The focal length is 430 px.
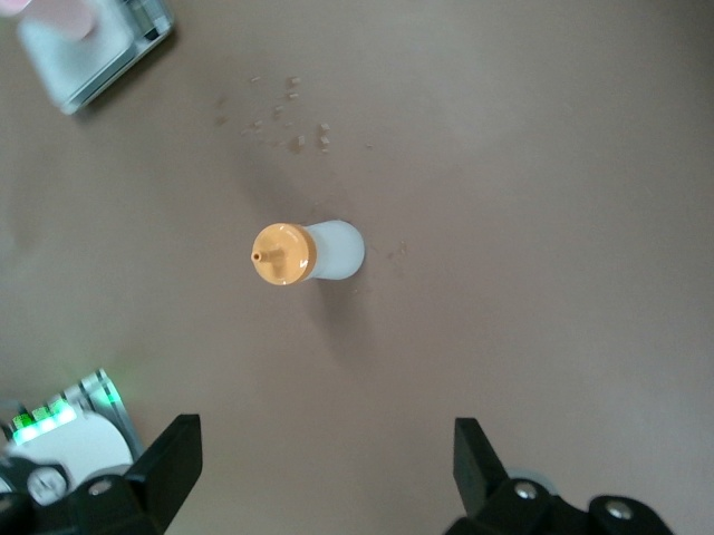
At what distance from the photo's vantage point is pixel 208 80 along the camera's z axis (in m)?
0.560

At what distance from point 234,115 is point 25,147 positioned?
1.181ft

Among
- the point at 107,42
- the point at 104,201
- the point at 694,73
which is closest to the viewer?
the point at 694,73

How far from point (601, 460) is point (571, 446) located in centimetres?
3.2

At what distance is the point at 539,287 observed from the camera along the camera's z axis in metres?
0.463

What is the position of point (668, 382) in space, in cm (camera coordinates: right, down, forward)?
(31.4, 11.5, 43.4)

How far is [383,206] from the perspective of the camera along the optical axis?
19.87 inches

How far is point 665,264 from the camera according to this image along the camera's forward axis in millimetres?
430

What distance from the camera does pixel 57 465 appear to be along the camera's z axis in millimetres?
548

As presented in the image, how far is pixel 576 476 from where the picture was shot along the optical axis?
46.0cm

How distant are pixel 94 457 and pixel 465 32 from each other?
0.711 m

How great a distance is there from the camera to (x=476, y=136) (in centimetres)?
47.4

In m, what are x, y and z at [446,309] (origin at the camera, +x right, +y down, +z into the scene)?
(0.099, 0.045, 0.490)

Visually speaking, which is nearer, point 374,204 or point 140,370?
point 374,204

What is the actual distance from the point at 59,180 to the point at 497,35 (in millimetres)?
628

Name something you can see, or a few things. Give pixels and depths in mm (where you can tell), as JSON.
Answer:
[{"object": "cup", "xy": [55, 15]}, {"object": "bottle", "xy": [307, 252], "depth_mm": 359}]

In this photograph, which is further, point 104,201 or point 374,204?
point 104,201

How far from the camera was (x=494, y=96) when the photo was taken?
46.7cm
